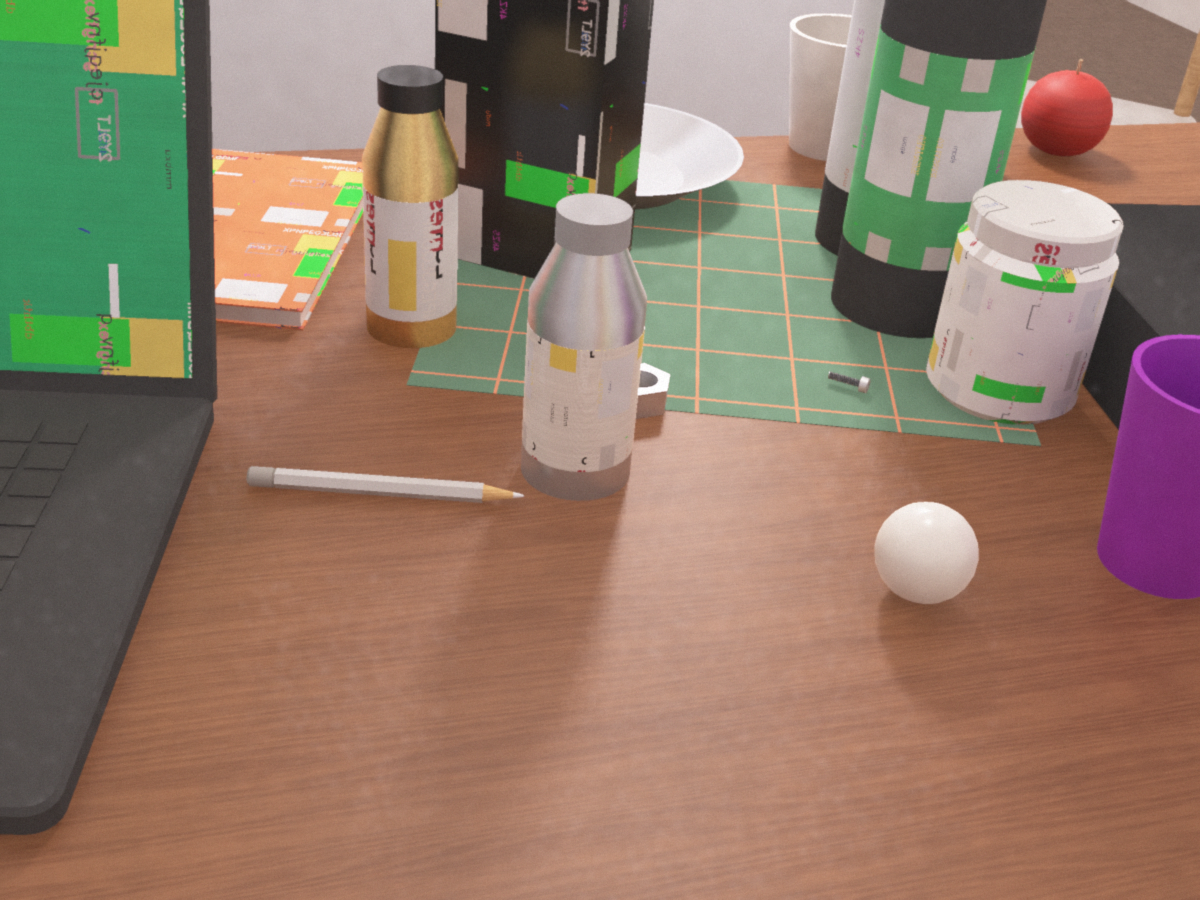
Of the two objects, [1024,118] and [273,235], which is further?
[1024,118]

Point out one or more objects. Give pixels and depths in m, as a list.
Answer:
- bottle (583, 354): 0.542 m
- jar (1024, 301): 0.617 m

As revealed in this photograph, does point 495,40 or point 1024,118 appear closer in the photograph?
point 495,40

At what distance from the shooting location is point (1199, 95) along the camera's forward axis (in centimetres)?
397.8

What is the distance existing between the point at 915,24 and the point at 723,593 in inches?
11.73

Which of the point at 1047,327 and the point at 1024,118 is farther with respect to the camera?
the point at 1024,118

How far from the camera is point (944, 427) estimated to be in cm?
65.2

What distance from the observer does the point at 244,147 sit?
1234 millimetres

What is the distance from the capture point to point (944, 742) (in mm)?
477

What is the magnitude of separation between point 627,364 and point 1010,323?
19.3 cm

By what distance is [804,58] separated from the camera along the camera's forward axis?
89.8 cm

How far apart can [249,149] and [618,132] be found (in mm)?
624

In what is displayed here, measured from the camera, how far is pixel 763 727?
47.7 cm

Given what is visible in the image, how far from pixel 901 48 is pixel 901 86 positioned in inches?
0.70

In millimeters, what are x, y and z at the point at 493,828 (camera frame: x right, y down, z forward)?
(-34, 120, 431)

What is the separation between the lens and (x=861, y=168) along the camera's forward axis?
0.703 meters

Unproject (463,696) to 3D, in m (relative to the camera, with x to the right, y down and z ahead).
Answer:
(-0.048, 0.087, 0.479)

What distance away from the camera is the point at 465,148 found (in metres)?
0.727
